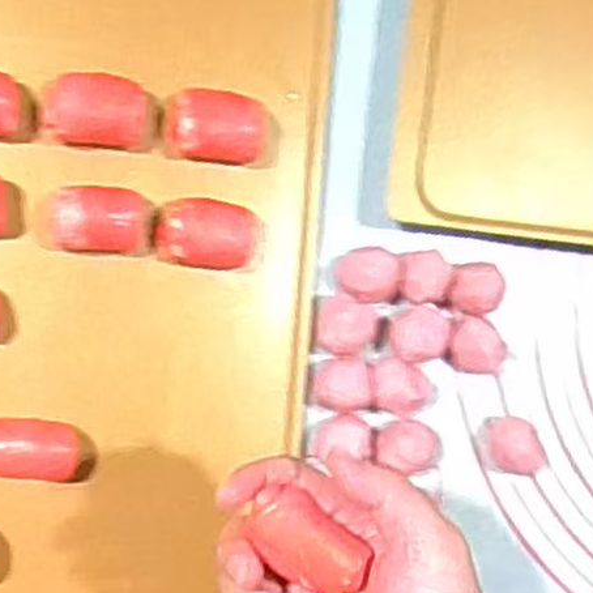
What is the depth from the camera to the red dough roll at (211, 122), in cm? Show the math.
Opposite edges: (165, 127), (270, 127)
Physical span parallel to the image plane ≈ 5.7 cm
Apparent span = 270 − 165 = 105 px
Focal length ≈ 960 px
Distance = focal length × physical span / apparent span = 960 × 5.7 / 105 = 52.1 cm
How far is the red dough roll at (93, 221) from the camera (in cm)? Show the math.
Opposite edges: (47, 216), (152, 222)
Physical span parallel to the image plane ≈ 5.7 cm
Apparent span = √((152 − 47)² + (222 − 216)²) = 105 px
Distance = focal length × physical span / apparent span = 960 × 5.7 / 105 = 52.1 cm
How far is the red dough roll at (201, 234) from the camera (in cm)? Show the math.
Opposite edges: (155, 234), (260, 234)
Physical span parallel to the image plane ≈ 5.8 cm
Apparent span = 260 − 155 = 105 px
Distance = focal length × physical span / apparent span = 960 × 5.8 / 105 = 53.0 cm
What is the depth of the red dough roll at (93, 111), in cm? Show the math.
Opposite edges: (43, 111), (155, 111)
Physical span parallel to the image plane ≈ 6.0 cm
Apparent span = 155 − 43 = 112 px
Distance = focal length × physical span / apparent span = 960 × 6.0 / 112 = 51.4 cm
